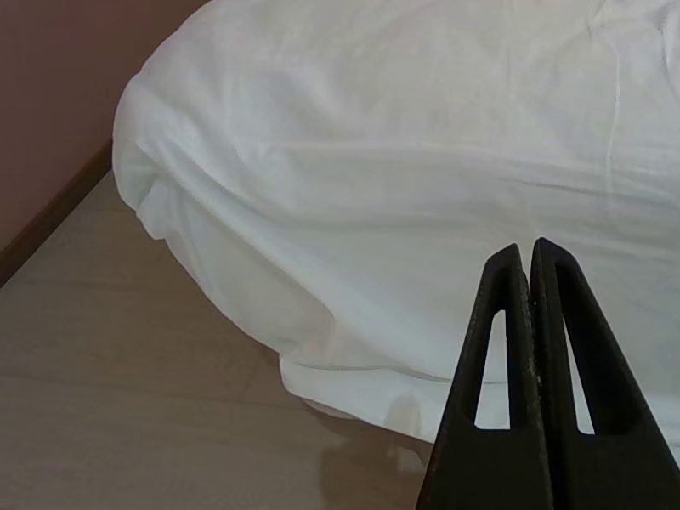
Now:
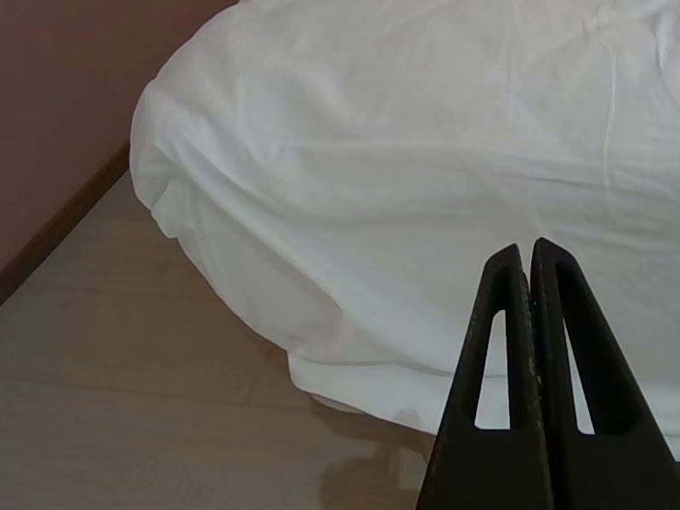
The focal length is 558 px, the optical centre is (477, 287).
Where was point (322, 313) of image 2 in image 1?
[314, 318]
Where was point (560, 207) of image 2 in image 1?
[561, 214]
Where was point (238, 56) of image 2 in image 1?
[225, 51]
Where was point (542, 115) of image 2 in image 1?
[543, 117]
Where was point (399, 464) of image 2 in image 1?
[396, 463]
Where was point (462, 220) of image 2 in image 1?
[459, 226]
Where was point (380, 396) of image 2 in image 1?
[374, 402]
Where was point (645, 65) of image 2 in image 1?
[651, 64]
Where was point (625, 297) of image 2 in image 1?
[627, 306]
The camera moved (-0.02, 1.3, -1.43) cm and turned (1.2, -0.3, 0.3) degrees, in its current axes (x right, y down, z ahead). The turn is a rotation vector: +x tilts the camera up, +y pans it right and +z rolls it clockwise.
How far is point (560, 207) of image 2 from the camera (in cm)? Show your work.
Same point in image 1: (561, 214)
Lens distortion: small
Corrected for the turn = (561, 214) rotated by (-1.2, 0.3, -0.3) degrees = (563, 225)
Shift in y = 225 - 207 = 18 px
Pixels from centre = 225 - 287 = -62 px
Depth = (focal length × move down - pixels from centre × move ahead) / shift = (558 × 1.3 - (-62) × (-1.43)) / 18 = (725.4 - 88.66) / 18 = 636.74 / 18 = 35.4 cm
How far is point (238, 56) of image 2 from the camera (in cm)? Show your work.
Same point in image 1: (225, 51)
Lens distortion: small
Corrected for the turn = (225, 51) rotated by (-1.2, 0.3, -0.3) degrees = (229, 66)
Shift in y = 66 - 56 = 10 px
Pixels from centre = 66 - 287 = -221 px
Depth = (focal length × move down - pixels from centre × move ahead) / shift = (558 × 1.3 - (-221) × (-1.43)) / 10 = (725.4 - 316.03) / 10 = 409.37 / 10 = 40.9 cm
